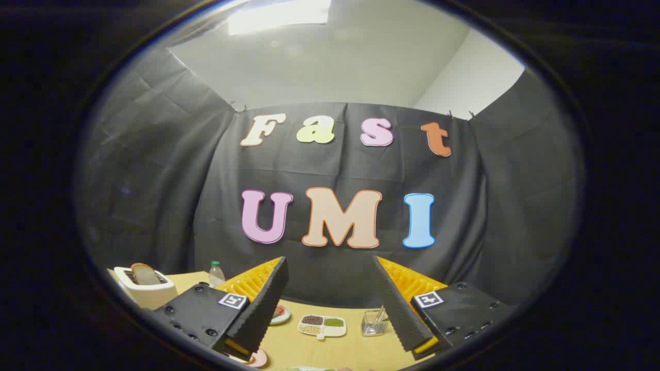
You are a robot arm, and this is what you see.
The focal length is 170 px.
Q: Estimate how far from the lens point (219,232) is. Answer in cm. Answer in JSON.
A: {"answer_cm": 74.4}
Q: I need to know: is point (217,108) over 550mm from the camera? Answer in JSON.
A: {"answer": true}
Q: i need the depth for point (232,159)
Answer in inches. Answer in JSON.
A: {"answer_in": 34.7}
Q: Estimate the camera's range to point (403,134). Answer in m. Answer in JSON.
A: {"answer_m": 0.836}
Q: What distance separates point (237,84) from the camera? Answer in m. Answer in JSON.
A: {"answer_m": 1.579}
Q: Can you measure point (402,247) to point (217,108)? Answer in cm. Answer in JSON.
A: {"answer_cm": 160.5}
